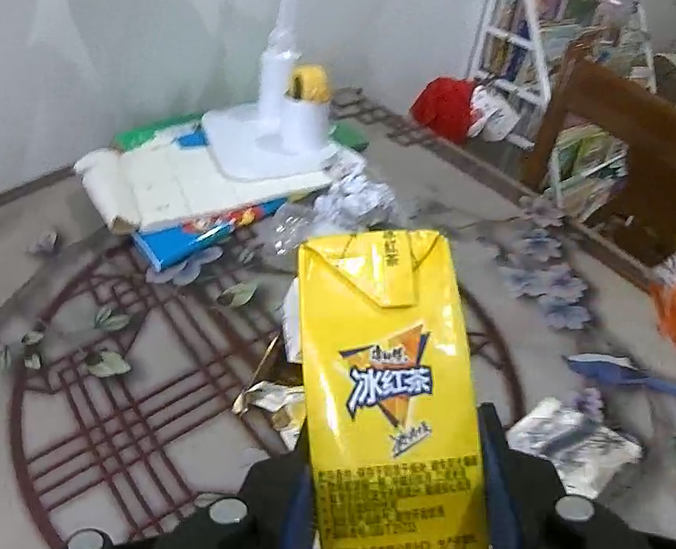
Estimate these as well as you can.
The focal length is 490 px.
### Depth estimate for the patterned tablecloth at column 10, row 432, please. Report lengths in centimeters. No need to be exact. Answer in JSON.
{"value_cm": 31}

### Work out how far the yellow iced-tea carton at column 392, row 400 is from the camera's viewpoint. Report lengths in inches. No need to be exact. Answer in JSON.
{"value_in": 4}

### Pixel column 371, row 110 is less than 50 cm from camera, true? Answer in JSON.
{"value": false}

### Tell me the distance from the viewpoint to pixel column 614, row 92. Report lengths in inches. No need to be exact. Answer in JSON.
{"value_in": 21}

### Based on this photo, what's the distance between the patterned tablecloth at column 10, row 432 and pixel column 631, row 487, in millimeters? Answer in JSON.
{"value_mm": 492}

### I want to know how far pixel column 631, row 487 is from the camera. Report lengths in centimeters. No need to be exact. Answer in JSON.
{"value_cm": 31}

